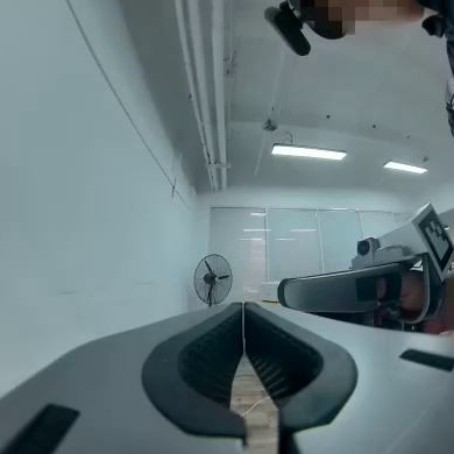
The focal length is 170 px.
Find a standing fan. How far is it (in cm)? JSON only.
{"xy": [213, 278], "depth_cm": 262.3}
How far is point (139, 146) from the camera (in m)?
1.13
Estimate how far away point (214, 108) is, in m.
1.63
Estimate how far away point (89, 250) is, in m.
0.70
